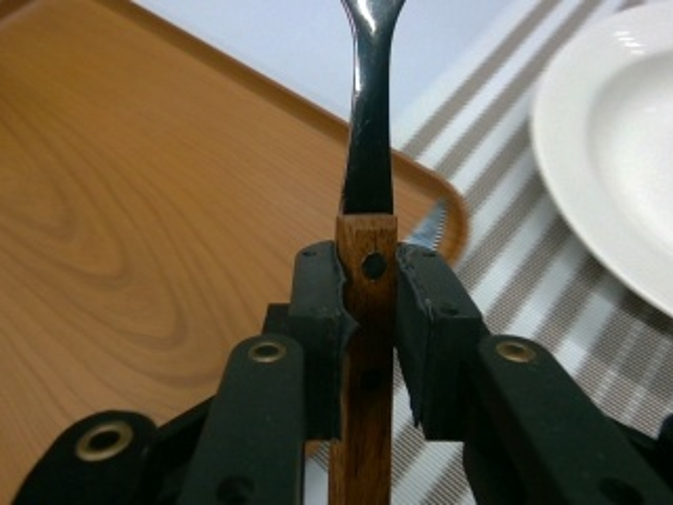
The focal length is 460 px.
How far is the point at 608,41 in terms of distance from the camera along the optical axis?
9.90 inches

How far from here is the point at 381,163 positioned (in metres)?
0.091

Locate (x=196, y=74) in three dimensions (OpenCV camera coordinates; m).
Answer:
(-0.093, -0.118, 0.299)

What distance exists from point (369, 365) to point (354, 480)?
0.025 meters

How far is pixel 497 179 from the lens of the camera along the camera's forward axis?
0.252m

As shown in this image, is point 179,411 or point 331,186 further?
point 331,186

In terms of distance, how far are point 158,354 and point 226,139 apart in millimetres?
130

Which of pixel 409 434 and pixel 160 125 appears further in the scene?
pixel 160 125

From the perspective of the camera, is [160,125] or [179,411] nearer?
[179,411]

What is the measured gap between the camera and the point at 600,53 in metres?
0.249

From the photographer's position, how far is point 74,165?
269mm

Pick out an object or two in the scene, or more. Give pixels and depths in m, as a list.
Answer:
- metal utensil [366,158]: 0.090 m

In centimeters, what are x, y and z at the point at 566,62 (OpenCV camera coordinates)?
(12.2, -10.1, 24.4)

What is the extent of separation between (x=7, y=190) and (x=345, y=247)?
0.867ft

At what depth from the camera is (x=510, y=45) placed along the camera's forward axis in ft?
0.985

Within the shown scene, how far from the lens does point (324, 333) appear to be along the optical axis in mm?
71

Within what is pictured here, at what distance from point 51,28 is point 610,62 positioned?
1.227 ft

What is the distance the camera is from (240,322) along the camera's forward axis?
218 mm
